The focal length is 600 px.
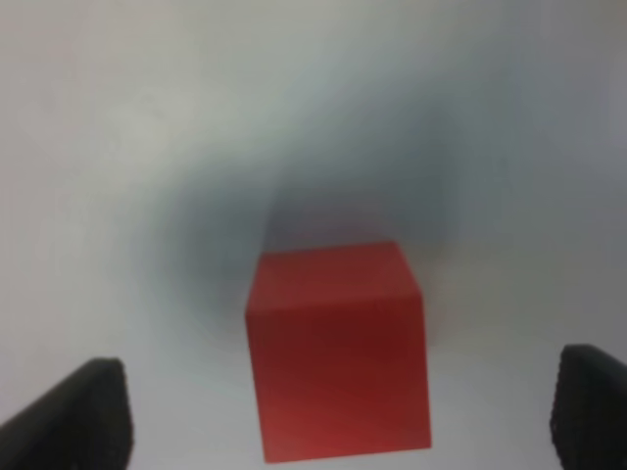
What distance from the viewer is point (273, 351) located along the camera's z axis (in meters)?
0.130

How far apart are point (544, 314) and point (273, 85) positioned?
0.329 ft

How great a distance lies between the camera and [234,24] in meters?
0.153

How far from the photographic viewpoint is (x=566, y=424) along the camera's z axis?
4.50 inches

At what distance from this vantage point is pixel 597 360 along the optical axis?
10.7 centimetres

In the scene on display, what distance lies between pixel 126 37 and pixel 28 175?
0.150ft

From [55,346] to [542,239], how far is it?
142 mm

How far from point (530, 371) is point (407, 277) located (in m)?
0.064

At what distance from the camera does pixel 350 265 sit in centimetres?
15.2

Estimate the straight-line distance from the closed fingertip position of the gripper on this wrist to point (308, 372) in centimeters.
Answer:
1.2

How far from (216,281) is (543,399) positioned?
0.340 ft

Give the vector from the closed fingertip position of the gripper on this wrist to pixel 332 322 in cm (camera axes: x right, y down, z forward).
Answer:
(0.1, -1.1, 0.9)

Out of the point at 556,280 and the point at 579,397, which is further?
the point at 556,280

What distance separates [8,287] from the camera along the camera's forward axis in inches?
6.66

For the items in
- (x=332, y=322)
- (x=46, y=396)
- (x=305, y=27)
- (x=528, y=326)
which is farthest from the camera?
(x=528, y=326)

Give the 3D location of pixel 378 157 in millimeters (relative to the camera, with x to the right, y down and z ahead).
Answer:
(17, -21, 162)

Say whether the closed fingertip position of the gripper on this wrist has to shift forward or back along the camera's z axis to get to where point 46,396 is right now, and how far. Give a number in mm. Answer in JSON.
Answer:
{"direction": "back", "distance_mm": 19}

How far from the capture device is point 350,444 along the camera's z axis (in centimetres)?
13.7

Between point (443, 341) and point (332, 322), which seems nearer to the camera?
point (332, 322)

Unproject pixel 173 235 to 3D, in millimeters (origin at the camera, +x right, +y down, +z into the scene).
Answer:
(-39, 0, 166)

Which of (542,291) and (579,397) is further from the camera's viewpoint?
(542,291)

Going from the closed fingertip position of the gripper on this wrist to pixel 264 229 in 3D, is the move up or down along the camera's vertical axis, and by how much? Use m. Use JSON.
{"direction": "up", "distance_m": 0.032}

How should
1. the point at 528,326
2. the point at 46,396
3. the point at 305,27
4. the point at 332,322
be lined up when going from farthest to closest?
the point at 528,326, the point at 305,27, the point at 332,322, the point at 46,396

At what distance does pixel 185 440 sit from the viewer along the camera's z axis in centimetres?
18.2

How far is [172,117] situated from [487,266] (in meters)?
0.096

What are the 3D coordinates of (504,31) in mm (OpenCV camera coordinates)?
(48, -52, 154)

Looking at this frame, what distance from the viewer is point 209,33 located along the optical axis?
0.502 ft
